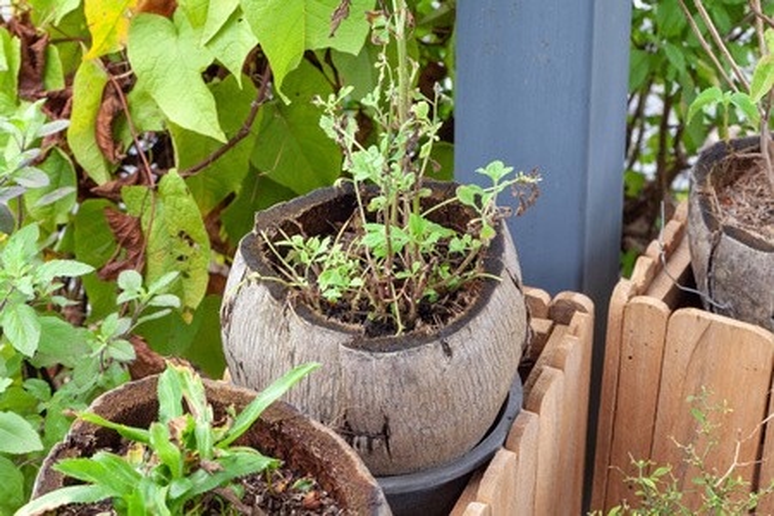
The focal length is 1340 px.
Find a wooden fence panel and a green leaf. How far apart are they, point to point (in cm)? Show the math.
Wooden fence panel: at (637, 389), depth ≈ 108.0 cm
Green leaf: at (174, 238), depth ≈ 111.8 cm
Offset in the image plane ≈ 39.8 cm
Depth offset = 111.8 - 108.0 = 3.8 cm
Distance = √(offset in the image plane² + depth offset²) = √(39.8² + 3.8²) = 40.0 cm
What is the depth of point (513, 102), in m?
1.090
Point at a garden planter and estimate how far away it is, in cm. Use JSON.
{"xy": [382, 372], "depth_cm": 85.1}
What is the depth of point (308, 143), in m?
1.191
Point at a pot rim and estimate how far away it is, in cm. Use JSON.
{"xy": [350, 331], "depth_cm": 86.3}
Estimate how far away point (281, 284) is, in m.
0.893
